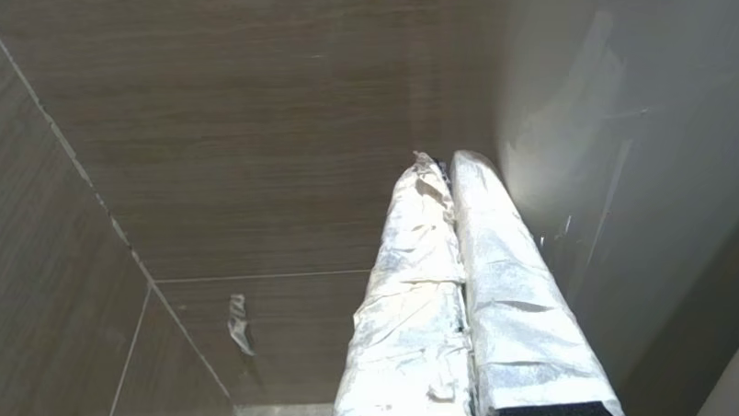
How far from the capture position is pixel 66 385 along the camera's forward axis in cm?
49.3

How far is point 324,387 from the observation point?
2.434 feet

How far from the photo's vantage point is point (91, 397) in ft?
1.727

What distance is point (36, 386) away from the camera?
0.457m

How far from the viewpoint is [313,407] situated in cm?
76.2

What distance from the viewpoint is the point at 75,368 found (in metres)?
0.509
